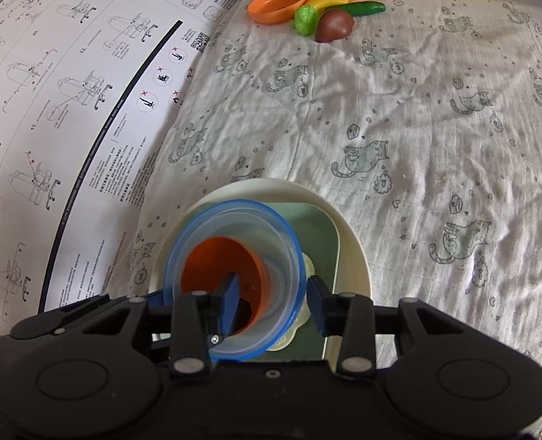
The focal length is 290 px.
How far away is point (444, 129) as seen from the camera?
0.20m

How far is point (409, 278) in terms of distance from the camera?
17.8cm

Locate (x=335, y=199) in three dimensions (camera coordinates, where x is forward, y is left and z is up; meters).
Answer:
(0.217, -0.050, 0.016)

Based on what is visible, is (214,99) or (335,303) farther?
(214,99)

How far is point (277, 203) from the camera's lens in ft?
0.71

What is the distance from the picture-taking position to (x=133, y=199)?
348mm

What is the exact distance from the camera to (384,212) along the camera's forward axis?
0.20m

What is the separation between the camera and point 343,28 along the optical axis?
0.26m

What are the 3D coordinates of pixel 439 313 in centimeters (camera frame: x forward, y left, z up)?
(7.7, -5.4, -3.0)

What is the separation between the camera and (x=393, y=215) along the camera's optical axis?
0.642 feet

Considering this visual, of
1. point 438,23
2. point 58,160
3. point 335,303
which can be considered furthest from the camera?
point 58,160

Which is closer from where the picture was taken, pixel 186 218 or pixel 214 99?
pixel 186 218

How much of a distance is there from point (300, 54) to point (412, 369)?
1.052 ft

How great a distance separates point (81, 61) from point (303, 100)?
34.0 centimetres

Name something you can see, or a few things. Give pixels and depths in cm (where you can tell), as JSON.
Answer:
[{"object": "instruction sheet", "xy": [50, 113], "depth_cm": 29.0}, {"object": "pale flower-shaped dish", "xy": [284, 341]}]

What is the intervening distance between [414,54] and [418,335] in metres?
0.28

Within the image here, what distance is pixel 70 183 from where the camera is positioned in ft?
1.01
